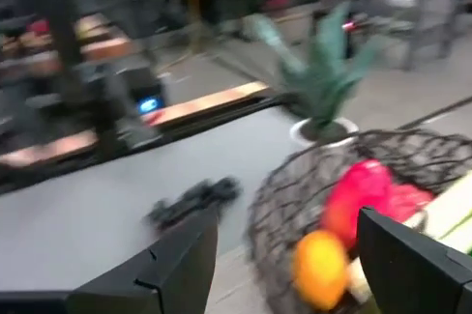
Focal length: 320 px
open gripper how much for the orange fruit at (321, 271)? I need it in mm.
54 millimetres
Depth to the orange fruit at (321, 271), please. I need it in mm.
293 millimetres
